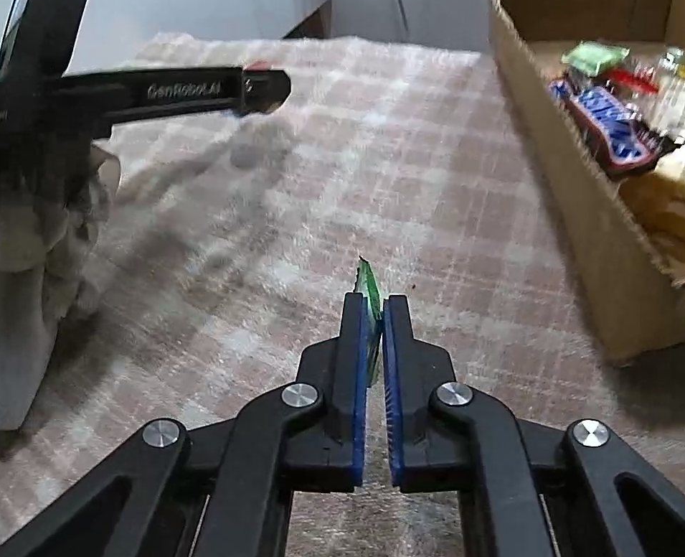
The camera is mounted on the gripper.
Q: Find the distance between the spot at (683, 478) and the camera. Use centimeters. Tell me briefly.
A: The spot at (683, 478) sits 11.3 centimeters from the camera.
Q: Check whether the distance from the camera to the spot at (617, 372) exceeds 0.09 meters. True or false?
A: true
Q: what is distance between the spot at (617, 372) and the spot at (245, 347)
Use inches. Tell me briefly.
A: Going straight from the spot at (617, 372) to the spot at (245, 347) covers 5.9 inches.
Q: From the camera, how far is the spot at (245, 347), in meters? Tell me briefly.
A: From where the picture was taken, the spot at (245, 347) is about 0.183 meters away.
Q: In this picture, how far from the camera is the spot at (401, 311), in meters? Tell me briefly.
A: The spot at (401, 311) is at a depth of 0.116 meters.
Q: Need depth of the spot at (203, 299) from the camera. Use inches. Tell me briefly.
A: The spot at (203, 299) lies at roughly 7.9 inches from the camera.
